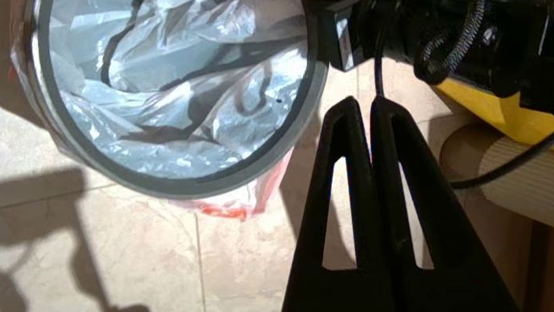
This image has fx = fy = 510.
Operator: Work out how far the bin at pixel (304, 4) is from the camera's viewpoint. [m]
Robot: approx. 0.434 metres
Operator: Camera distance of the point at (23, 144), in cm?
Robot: approx. 65.3 centimetres
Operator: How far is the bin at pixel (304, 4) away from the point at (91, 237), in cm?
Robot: approx. 46.0 centimetres
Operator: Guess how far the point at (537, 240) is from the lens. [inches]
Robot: approx. 48.0 inches
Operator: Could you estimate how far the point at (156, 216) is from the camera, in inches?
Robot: approx. 29.8 inches
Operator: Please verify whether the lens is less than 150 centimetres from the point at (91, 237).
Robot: yes
